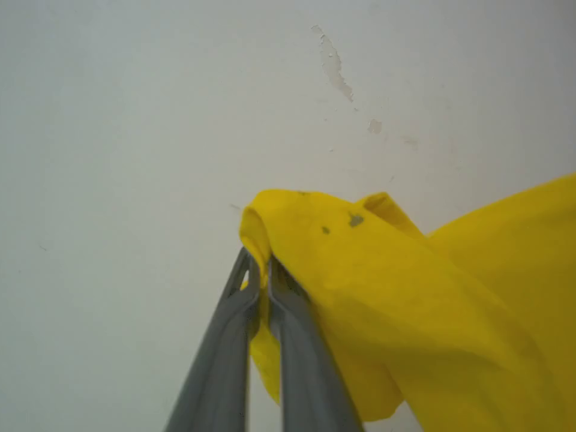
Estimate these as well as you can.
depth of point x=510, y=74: 32.1 centimetres.
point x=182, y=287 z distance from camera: 30.8 centimetres.
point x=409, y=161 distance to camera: 30.8 centimetres.
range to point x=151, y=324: 31.0 centimetres.
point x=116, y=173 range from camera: 28.0 centimetres.
